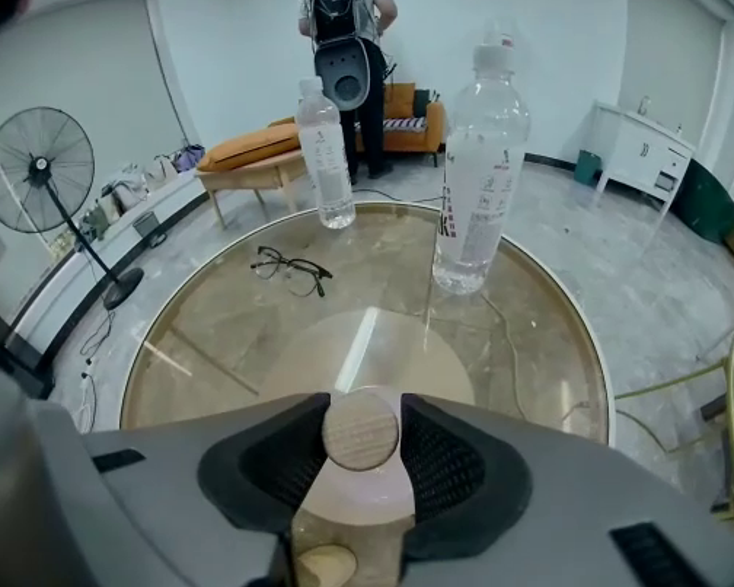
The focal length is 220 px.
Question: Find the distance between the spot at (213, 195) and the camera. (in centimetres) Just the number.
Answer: 129.0

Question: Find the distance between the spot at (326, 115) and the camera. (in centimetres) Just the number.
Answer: 24.3

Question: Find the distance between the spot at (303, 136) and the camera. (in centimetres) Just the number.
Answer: 25.8

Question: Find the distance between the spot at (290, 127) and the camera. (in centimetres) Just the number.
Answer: 91.8

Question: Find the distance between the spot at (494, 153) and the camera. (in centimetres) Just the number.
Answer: 12.8

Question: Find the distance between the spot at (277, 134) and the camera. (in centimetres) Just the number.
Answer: 84.6

